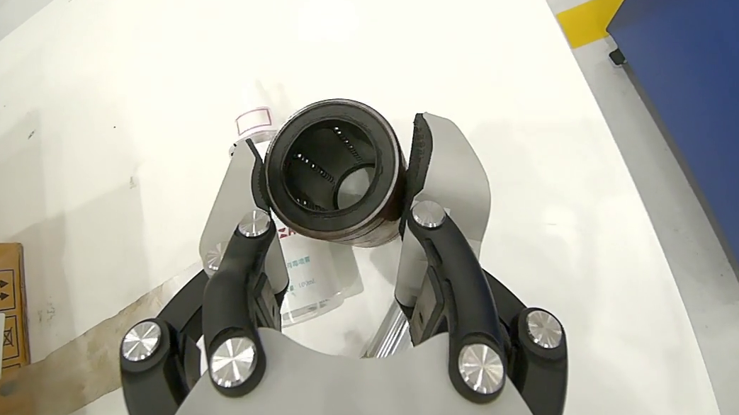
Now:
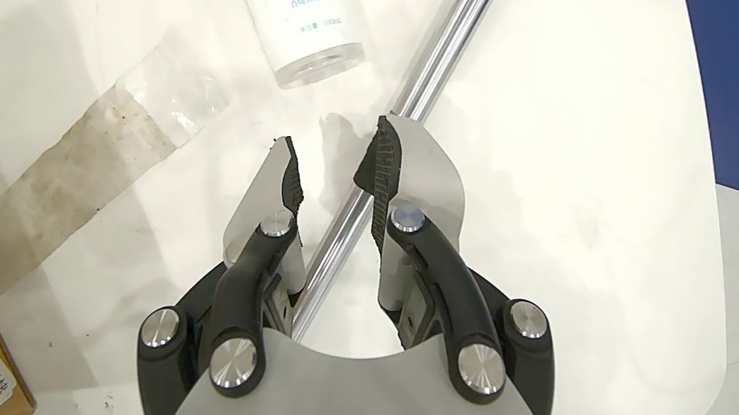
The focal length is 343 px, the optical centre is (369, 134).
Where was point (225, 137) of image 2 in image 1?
hidden
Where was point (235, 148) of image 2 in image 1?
hidden
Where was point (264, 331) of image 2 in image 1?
on the gripper
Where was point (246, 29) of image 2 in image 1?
hidden
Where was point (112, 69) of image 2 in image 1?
[165, 275]
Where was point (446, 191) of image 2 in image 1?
moved
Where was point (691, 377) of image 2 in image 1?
out of view
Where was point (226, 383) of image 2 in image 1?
on the gripper
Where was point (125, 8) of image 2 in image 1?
[182, 228]
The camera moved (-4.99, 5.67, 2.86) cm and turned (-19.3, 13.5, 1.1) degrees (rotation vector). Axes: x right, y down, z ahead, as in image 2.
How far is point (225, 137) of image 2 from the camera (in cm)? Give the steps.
Same point in image 1: hidden, so can't triangulate
Depth ≈ 17.6 cm
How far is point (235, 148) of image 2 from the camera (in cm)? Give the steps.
Same point in image 1: hidden, so can't triangulate
Depth ≈ 17.6 cm
